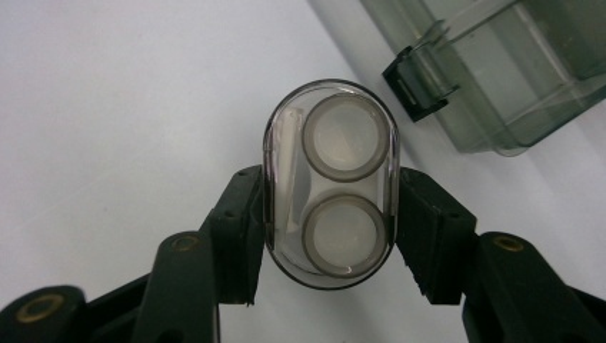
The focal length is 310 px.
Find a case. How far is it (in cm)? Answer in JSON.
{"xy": [329, 183], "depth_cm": 7.9}
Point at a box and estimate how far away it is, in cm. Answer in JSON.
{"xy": [500, 65], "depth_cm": 14.2}
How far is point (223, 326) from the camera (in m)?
0.139
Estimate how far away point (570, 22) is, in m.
0.130
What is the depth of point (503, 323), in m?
0.051
